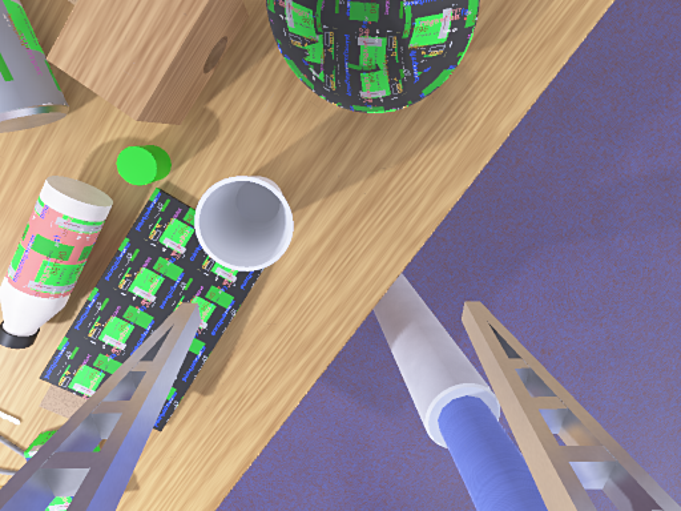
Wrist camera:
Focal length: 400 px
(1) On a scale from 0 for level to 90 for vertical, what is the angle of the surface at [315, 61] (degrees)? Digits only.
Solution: 51
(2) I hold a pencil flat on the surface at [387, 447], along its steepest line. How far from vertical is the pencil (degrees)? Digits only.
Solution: 90
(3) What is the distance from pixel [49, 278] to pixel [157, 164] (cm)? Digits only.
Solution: 13.5
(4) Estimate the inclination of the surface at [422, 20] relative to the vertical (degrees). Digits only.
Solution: 42
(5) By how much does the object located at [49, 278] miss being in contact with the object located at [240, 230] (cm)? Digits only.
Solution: 9.8
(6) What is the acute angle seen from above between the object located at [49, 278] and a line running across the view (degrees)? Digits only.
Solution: 59
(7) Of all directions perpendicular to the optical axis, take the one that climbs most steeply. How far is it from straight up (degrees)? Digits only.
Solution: 72
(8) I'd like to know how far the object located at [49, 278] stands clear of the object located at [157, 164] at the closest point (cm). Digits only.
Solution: 3.1
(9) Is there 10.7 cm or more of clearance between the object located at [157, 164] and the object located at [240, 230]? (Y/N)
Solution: N
